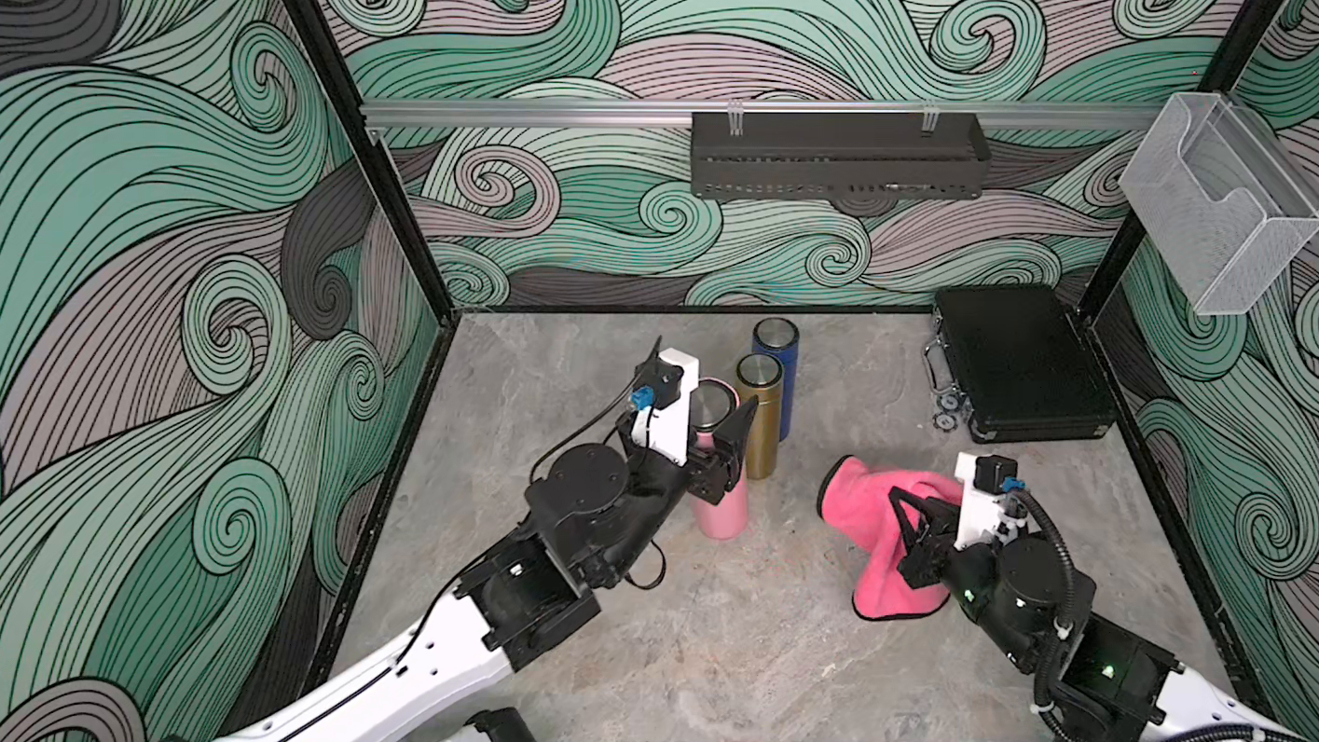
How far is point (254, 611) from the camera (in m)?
0.79
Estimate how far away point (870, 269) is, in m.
1.22
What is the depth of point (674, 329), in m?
1.21
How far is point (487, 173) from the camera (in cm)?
107.0
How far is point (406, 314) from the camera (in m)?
1.16
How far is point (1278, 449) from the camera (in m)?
0.85
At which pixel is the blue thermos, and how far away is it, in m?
(777, 336), 0.902 m
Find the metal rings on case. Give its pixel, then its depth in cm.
(954, 409), 109.2 cm
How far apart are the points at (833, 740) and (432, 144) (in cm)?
98.8
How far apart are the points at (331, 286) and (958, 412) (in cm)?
94.8
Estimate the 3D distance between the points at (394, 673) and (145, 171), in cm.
55.1
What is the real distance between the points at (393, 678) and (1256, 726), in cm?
61.2
